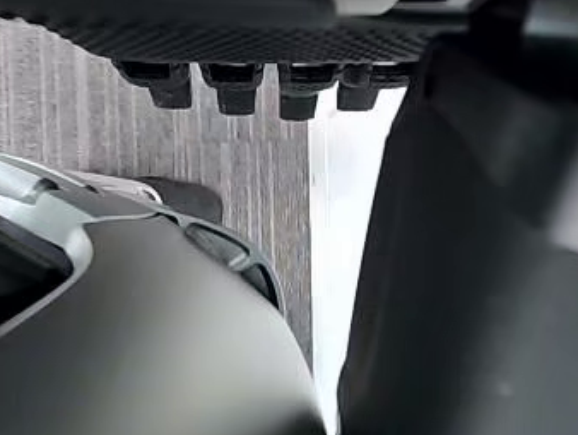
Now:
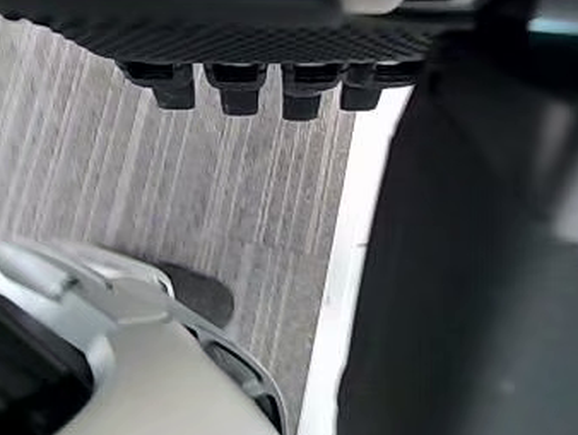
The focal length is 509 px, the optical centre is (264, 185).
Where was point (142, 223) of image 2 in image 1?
[112, 144]
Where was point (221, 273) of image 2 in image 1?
[203, 177]
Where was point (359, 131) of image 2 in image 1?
hidden
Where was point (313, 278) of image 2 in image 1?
[296, 162]
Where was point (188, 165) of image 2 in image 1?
hidden
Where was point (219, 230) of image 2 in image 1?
[191, 135]
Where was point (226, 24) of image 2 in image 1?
on the gripper
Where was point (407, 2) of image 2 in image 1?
on the gripper
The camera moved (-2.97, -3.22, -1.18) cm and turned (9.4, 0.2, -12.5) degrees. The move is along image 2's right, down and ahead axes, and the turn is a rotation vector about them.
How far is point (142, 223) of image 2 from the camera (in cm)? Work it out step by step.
Same point in image 1: (112, 144)
Lens distortion: small
With the camera's turn undone = (112, 144) rotated by (-9.4, -0.2, 12.5) degrees = (114, 195)
Shift in x = 114 - 142 = -28 px
Pixels from centre = 114 - 264 = -150 px
Depth = (focal length · move right - pixels from centre · move ahead) / shift = (509 · (-2.97) - (-150) · (-1.18)) / (-28) = (-1511.73 - 177) / (-28) = -1688.73 / (-28) = 60.3 cm
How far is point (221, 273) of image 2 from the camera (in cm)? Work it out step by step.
Same point in image 1: (203, 177)
Lens distortion: small
With the camera's turn undone = (203, 177) rotated by (-9.4, -0.2, 12.5) degrees = (195, 247)
Shift in x = 195 - 221 = -26 px
Pixels from centre = 195 - 264 = -69 px
Depth = (focal length · move right - pixels from centre · move ahead) / shift = (509 · (-2.97) - (-69) · (-1.18)) / (-26) = (-1511.73 - 81.42) / (-26) = -1593.15 / (-26) = 61.3 cm
